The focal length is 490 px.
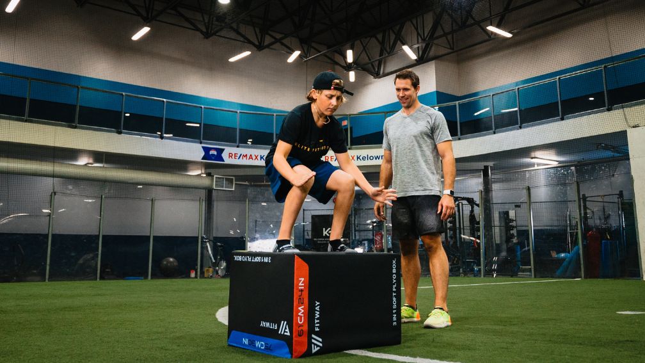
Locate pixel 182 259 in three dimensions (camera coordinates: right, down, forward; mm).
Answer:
(-3639, 2032, 12828)

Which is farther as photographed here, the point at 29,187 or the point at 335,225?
the point at 29,187

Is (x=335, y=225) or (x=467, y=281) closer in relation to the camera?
(x=335, y=225)

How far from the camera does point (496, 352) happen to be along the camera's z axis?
199 centimetres

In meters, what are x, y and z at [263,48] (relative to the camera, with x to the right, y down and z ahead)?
(-1.94, -4.41, 16.34)

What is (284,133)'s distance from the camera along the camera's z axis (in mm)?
2697

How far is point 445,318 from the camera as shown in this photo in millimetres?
2789

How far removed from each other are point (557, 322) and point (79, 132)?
35.4 ft

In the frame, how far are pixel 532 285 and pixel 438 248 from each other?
451 cm

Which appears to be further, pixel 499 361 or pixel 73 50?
pixel 73 50

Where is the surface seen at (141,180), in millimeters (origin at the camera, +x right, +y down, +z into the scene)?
(-4615, -16, 12539)

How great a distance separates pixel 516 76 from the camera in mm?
14789

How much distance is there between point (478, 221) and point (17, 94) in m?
10.6

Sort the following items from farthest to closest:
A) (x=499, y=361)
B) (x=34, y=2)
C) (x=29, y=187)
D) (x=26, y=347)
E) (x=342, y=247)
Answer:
(x=34, y=2), (x=29, y=187), (x=342, y=247), (x=26, y=347), (x=499, y=361)

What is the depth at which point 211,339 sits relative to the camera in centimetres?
242

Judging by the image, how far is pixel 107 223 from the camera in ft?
45.9

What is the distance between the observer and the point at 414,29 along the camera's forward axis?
16.5 metres

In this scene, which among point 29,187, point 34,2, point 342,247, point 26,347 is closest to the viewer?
point 26,347

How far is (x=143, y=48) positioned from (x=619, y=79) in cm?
1304

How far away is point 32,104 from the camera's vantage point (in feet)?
34.3

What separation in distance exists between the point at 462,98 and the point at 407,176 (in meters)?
14.0

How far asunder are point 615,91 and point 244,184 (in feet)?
30.9

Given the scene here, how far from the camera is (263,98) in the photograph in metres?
17.4
